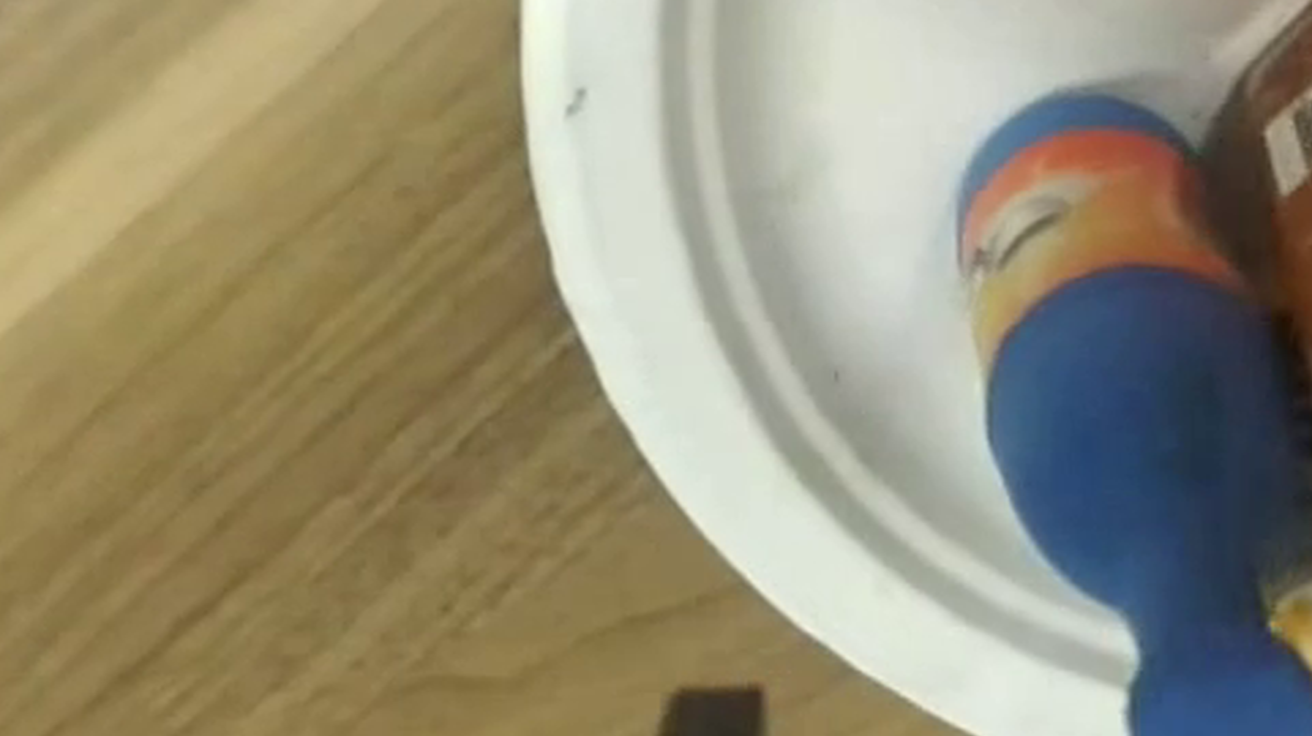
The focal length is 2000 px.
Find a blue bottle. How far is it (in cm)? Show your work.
Location: (1122, 328)
Edges: (1003, 477), (1290, 423)
Size in the image = √((1290 − 1003)² + (477 − 423)²) = 292 px
Real size ≈ 2.9 cm
Depth = focal length × real size / size in the image = 2000 × 2.9 / 292 = 19.9 cm
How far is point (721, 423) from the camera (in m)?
0.257
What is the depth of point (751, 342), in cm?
25.6
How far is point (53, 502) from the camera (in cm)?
28.2
